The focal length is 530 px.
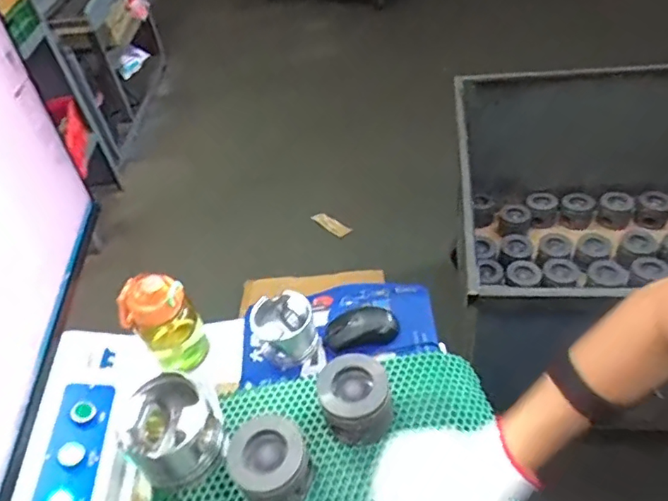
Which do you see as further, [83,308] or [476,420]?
[83,308]

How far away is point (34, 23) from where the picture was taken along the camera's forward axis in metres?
1.93

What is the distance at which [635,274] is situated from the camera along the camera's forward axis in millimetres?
1472

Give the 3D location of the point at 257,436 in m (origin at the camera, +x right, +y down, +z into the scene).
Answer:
(-0.091, 0.220, 0.631)

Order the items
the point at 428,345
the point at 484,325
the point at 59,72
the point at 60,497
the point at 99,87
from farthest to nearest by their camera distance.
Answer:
the point at 99,87 > the point at 59,72 > the point at 484,325 > the point at 428,345 > the point at 60,497

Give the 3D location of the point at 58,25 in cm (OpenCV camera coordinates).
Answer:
(-105.4, -86.4, 204.2)

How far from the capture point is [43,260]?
0.65 metres

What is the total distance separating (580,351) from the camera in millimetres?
459

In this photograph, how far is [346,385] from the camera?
2.237 feet

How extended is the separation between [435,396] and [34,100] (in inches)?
24.39

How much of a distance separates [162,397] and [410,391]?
33.5 centimetres

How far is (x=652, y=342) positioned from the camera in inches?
16.56

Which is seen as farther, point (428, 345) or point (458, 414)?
point (428, 345)

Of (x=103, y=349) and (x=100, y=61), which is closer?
(x=103, y=349)

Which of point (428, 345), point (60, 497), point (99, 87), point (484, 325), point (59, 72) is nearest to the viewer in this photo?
point (60, 497)

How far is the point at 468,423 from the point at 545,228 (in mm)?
1181

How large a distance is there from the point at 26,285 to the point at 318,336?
418mm

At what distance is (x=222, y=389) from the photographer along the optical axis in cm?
78.1

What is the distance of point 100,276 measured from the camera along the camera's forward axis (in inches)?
95.13

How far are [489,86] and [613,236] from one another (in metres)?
0.59

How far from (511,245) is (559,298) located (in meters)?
0.69

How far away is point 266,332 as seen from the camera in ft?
2.56

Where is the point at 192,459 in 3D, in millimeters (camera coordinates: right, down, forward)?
(-173, 255, 650)
